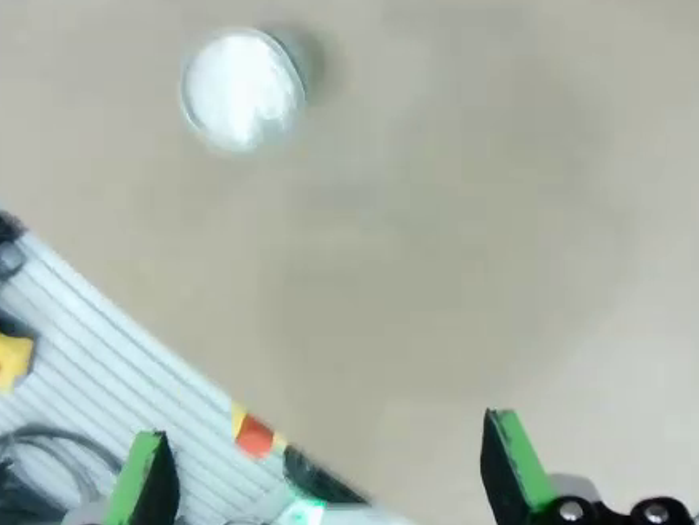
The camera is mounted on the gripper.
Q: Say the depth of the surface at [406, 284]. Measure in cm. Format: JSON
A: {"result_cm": 41.4}
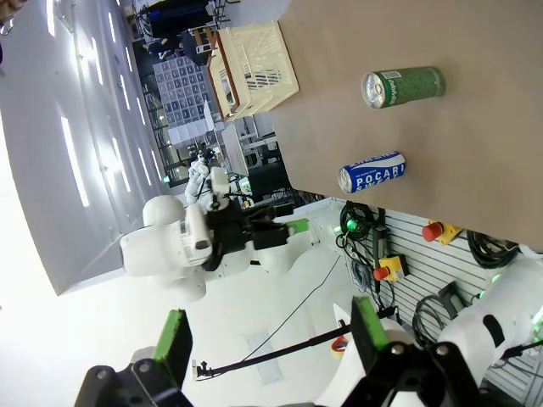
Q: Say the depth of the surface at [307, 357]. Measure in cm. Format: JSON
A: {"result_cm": 159.0}
